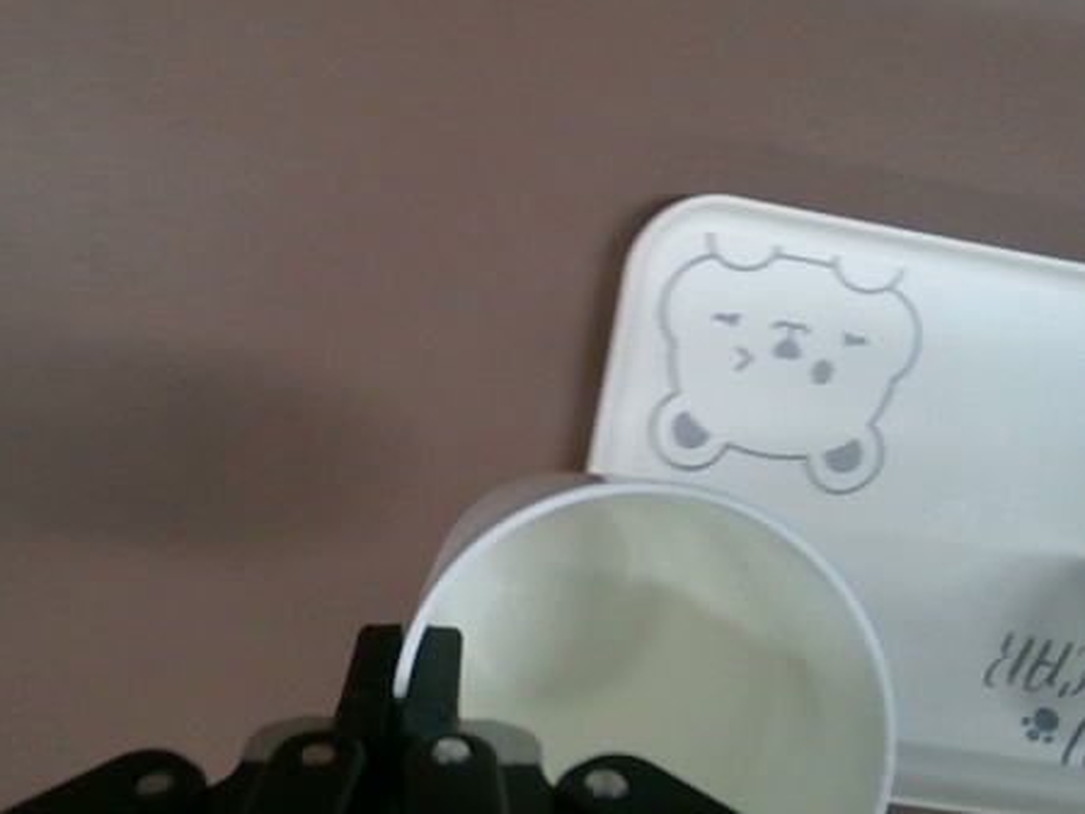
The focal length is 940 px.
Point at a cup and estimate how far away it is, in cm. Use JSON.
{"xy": [647, 621], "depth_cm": 20.2}
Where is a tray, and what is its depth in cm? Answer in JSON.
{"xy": [986, 427], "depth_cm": 36.0}
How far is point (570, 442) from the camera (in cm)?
35.4
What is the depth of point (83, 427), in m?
0.343
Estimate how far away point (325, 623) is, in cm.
35.5
